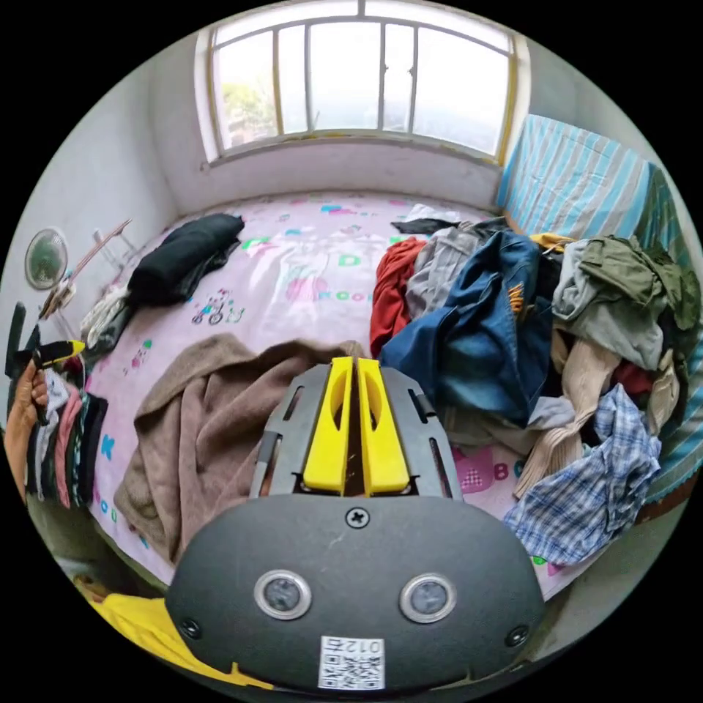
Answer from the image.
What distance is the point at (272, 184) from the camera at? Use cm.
about 125.7 centimetres
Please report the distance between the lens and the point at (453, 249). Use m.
about 0.467 metres
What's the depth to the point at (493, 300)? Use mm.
about 326 millimetres
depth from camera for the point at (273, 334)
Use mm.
about 491 millimetres
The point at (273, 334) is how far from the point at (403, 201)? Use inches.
about 53.8 inches
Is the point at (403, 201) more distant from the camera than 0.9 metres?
yep
